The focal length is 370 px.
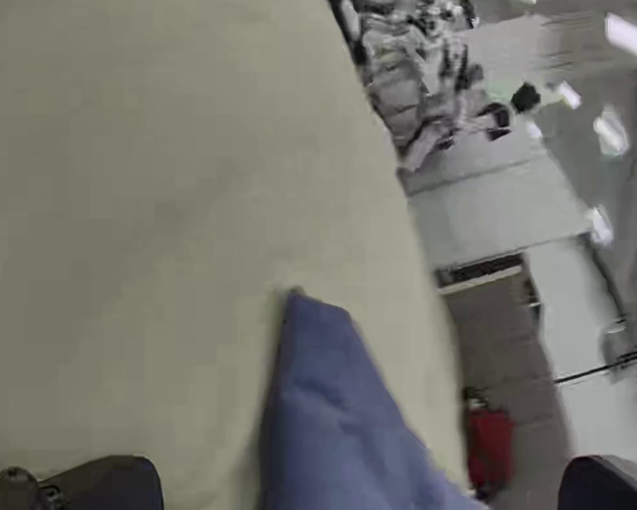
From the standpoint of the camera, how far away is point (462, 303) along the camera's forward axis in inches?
55.54

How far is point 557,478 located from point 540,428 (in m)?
0.17

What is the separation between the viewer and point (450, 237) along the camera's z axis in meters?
3.11

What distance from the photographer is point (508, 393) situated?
41.77 inches

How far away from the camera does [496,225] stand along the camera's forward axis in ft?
9.82

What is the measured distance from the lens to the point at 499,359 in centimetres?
116.5

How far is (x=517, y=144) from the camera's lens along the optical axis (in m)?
3.44

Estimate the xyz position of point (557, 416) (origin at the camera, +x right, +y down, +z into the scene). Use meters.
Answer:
(0.744, 0.507, 0.927)

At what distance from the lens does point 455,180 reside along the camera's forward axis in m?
3.47

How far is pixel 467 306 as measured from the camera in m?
1.39

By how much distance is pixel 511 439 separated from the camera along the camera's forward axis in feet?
3.08

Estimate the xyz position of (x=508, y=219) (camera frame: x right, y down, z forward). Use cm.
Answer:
(166.9, -34.2, 298.3)

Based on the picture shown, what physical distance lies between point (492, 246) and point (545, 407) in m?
2.14

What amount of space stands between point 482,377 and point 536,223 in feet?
7.43

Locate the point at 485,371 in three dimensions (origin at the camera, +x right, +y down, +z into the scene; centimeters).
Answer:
(57.4, 40.4, 115.3)
